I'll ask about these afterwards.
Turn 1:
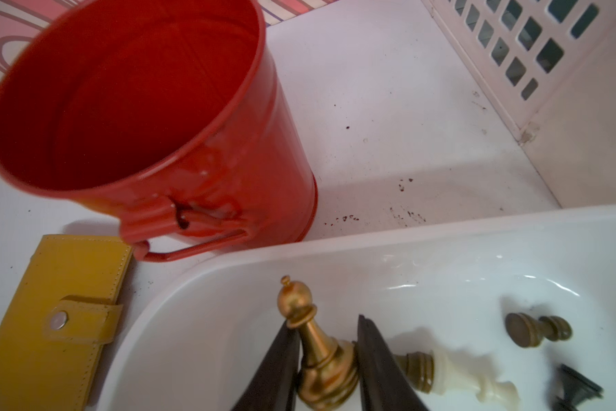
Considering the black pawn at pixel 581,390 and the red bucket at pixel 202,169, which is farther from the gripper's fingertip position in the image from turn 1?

The black pawn

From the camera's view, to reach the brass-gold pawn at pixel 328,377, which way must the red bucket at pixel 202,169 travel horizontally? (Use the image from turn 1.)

Right

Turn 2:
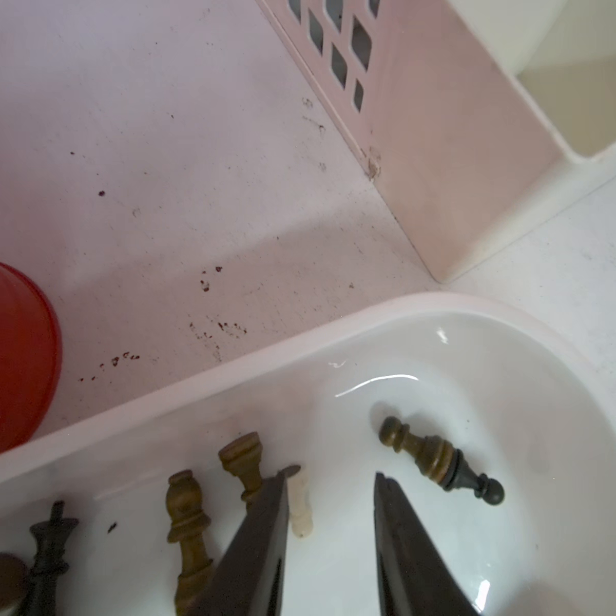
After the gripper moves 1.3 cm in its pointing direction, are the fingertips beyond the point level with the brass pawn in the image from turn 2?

No

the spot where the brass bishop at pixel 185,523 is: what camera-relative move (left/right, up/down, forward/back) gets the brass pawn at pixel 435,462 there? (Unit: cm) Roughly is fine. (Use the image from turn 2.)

Left: 9 cm, down: 2 cm and back: 1 cm

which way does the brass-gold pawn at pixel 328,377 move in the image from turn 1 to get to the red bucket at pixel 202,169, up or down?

Up

